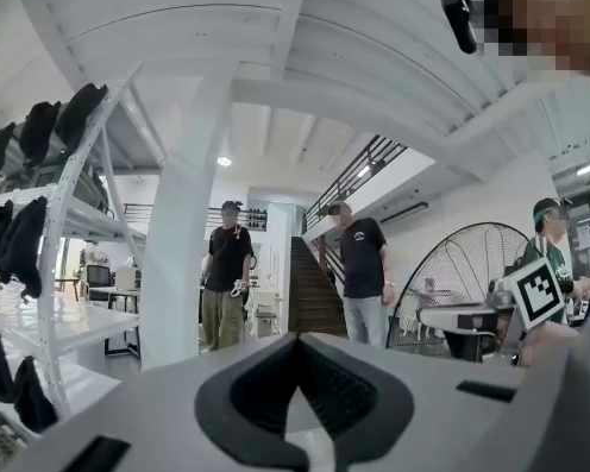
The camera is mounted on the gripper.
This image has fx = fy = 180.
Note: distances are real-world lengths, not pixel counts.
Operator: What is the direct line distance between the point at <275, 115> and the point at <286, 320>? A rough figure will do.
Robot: 5.8 metres
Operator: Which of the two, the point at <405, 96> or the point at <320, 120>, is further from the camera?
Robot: the point at <320, 120>
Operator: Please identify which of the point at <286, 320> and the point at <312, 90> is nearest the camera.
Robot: the point at <312, 90>
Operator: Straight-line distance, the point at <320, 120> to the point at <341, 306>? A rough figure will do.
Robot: 5.6 metres
